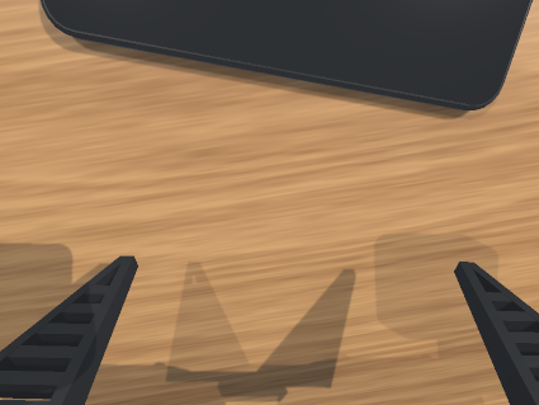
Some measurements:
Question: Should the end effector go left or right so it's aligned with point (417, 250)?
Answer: right

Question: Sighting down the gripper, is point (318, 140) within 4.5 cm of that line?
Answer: yes

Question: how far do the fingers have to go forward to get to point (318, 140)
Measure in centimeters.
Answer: 4.5 cm

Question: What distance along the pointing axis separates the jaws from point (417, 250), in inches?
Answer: 1.2 in

